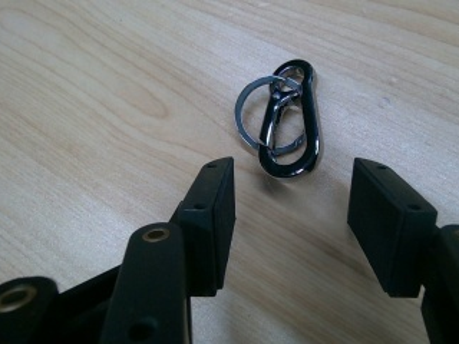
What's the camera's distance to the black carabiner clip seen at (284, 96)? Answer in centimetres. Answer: Somewhere near 11.1 cm.
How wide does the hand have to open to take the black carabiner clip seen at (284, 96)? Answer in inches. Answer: I'd put it at 0.8 in.
